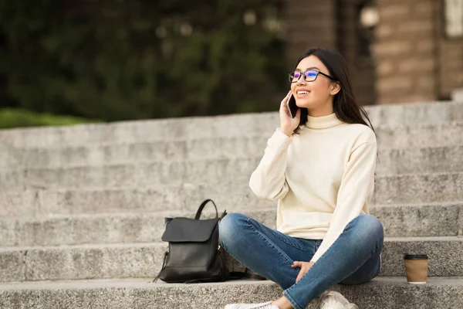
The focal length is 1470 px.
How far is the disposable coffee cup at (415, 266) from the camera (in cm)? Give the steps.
Opposite edges: (415, 253), (415, 283)
Physical size ≈ 16.0 cm
Apparent size = 283 - 253 = 30 px
Distance = focal length * physical size / apparent size = 1470 * 16.0 / 30 = 784.0 cm
